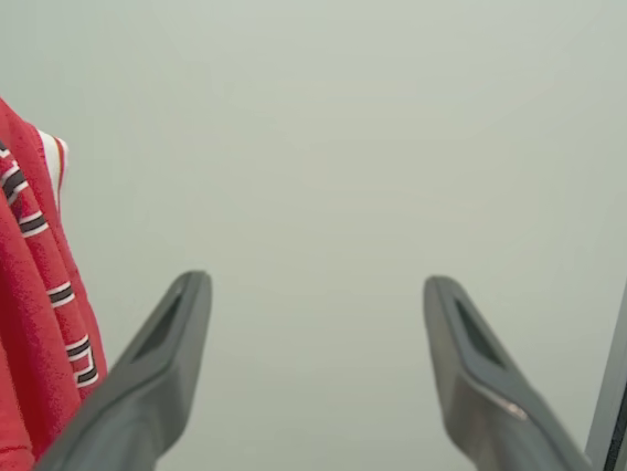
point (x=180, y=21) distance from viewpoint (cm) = 69
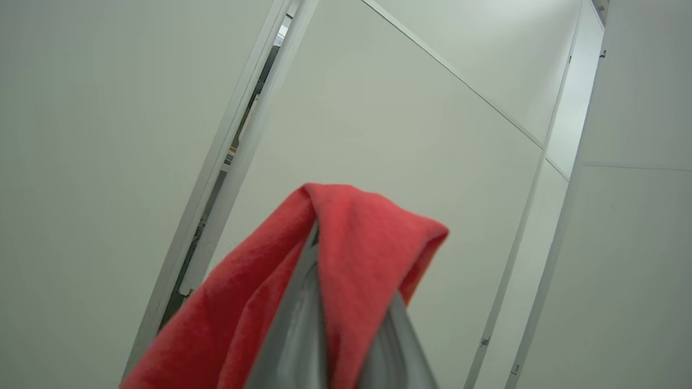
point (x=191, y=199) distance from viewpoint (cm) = 49
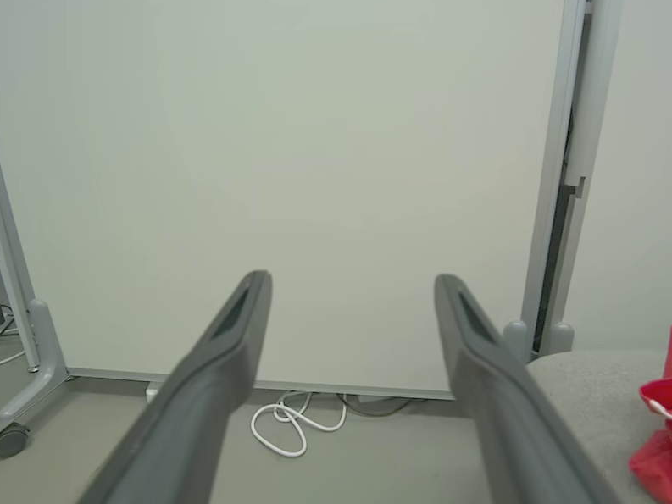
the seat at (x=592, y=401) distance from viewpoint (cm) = 37
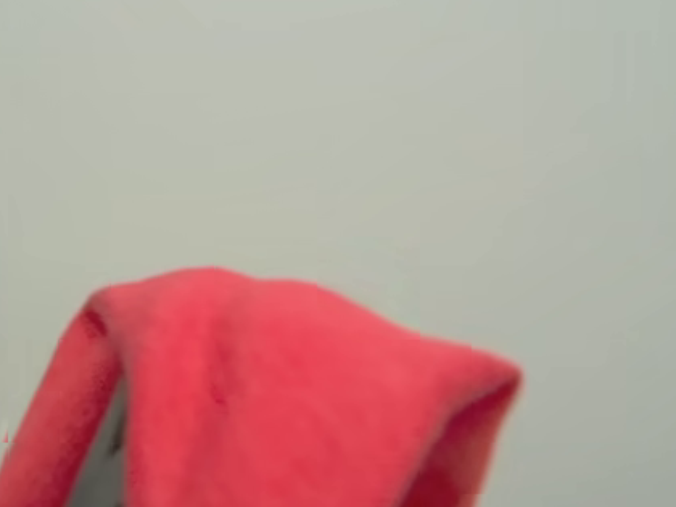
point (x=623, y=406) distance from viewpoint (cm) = 64
